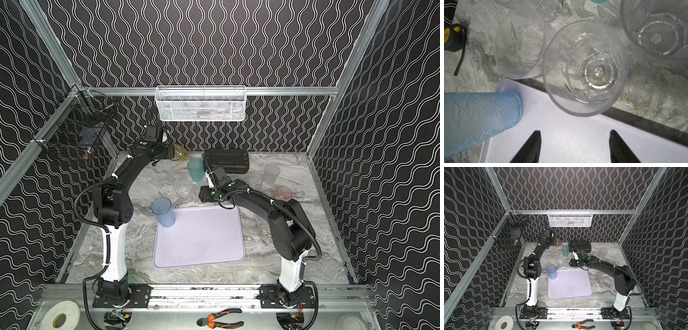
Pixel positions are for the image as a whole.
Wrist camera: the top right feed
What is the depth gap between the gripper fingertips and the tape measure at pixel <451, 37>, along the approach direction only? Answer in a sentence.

To be level with the tape measure at pixel <451, 37>, the gripper must still advance 26.1 cm.

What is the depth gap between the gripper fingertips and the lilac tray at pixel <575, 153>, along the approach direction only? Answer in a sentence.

To be level with the lilac tray at pixel <575, 153>, the gripper must still advance 5.6 cm.

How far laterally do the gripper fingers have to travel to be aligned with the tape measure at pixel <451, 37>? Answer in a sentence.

The lateral move that lines the hand up with the tape measure at pixel <451, 37> is 33.2 cm to the left.

